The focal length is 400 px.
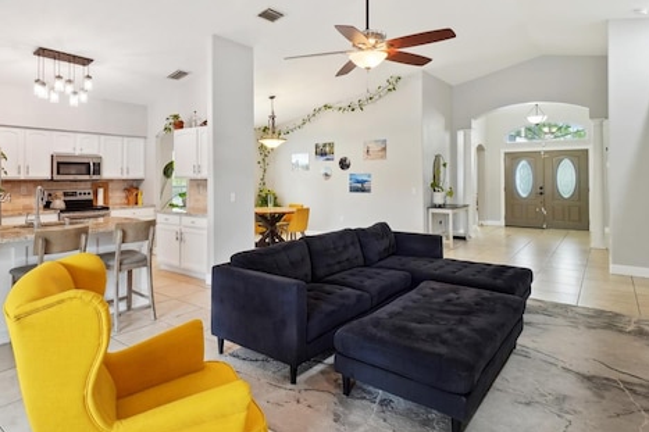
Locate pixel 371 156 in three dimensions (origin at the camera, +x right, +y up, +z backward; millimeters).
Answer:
(980, 1309, -8841)

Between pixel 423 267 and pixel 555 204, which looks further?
pixel 555 204

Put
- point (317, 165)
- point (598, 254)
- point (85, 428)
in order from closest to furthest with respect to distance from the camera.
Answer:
point (85, 428)
point (598, 254)
point (317, 165)

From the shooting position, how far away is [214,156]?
4.97 m

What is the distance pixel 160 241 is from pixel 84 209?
1.74 m

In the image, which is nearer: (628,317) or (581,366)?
(581,366)

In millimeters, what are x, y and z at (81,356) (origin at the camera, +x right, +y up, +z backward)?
(-715, -411, -1126)

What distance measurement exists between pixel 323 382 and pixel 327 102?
7.29 metres

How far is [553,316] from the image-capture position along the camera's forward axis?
4.32 m

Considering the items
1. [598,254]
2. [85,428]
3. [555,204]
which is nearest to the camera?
[85,428]

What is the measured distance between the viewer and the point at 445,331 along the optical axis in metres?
2.47

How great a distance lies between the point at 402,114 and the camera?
831cm

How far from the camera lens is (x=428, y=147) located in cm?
835

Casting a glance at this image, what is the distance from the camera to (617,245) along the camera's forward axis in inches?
244

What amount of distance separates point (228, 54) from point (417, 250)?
339 centimetres

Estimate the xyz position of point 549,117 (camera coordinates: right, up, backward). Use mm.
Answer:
(5798, 2608, -11187)

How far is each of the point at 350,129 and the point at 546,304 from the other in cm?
561

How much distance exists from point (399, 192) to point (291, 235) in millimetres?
2492

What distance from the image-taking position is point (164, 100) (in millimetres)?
6948

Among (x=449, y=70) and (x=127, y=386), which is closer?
(x=127, y=386)

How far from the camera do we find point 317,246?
12.5 ft

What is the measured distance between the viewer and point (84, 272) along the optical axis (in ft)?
5.40

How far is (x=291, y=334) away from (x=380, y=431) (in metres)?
0.75
